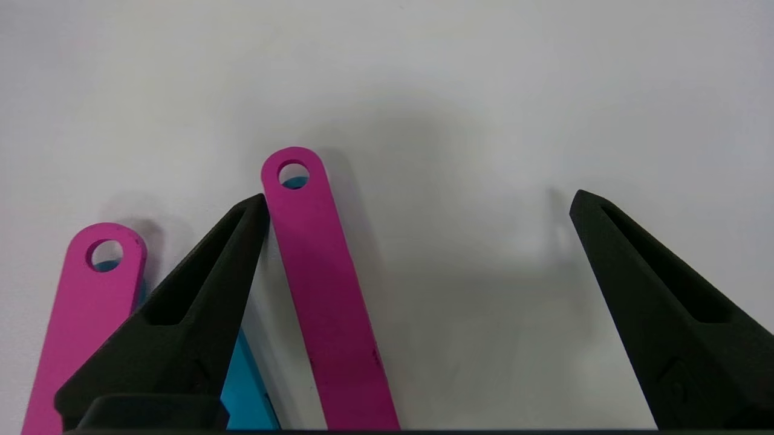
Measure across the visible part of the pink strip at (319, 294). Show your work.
Real span ~ 1.9 cm
Opposite edges: (294, 302), (358, 284)
Apparent span = sqrt((358 - 294)**2 + (302 - 284)**2) = 66 px
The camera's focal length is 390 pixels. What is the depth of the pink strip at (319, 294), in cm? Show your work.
Depth = focal length * real span / apparent span = 390 * 1.9 / 66 = 11.2 cm
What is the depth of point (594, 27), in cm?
16.5
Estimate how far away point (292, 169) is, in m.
0.13
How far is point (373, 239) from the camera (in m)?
0.14
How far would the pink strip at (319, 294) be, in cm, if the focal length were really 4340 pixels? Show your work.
Depth = focal length * real span / apparent span = 4340 * 1.9 / 66 = 124.9 cm
